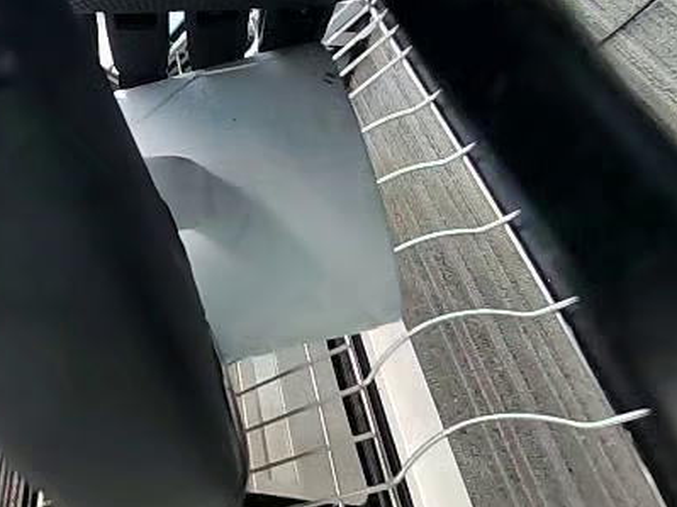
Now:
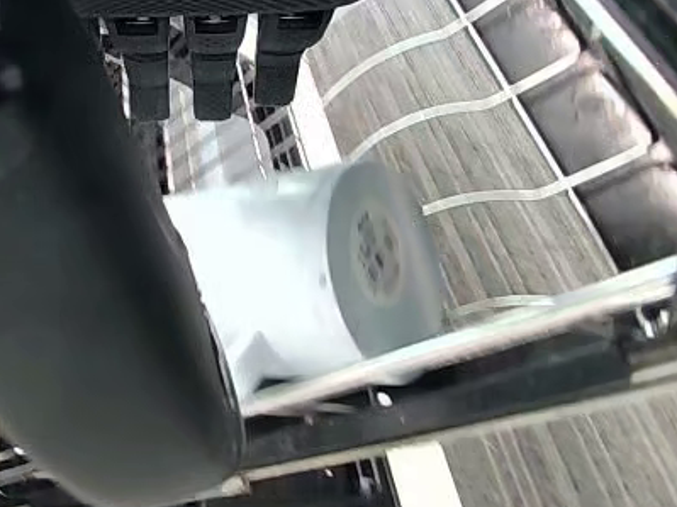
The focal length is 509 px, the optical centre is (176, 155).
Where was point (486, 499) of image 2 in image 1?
out of view
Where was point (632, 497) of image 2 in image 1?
out of view
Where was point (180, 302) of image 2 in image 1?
on the gripper
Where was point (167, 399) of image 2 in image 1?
on the gripper
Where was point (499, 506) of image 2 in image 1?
out of view
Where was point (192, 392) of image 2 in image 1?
on the gripper
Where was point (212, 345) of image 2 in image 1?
on the gripper
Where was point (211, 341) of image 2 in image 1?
on the gripper
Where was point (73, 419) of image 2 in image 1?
on the gripper
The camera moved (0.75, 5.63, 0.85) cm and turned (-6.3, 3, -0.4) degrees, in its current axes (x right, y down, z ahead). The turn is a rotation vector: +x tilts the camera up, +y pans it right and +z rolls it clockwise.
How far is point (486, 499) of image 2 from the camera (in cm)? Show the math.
Same point in image 1: out of view, so can't triangulate
Depth ≈ 50.9 cm
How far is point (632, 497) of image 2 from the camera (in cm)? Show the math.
Same point in image 1: out of view, so can't triangulate
Depth ≈ 42.4 cm
